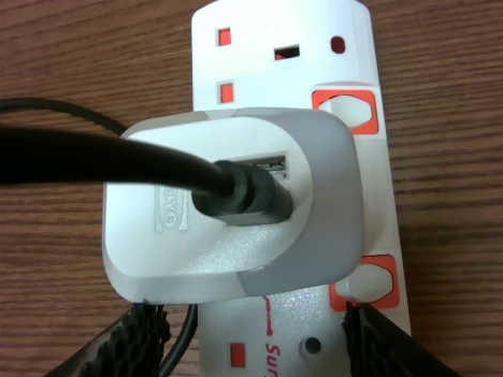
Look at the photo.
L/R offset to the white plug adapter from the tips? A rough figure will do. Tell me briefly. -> About 2 cm to the left.
